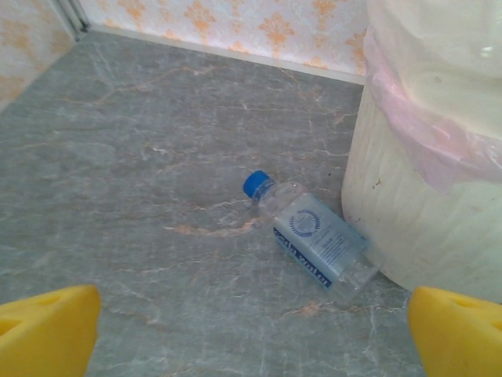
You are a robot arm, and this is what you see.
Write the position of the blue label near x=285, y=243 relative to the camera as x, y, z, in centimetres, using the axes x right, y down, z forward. (3.1, 5.7, 30.6)
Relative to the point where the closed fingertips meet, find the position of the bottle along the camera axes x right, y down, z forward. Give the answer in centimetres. (6.3, 1.8, 18.8)
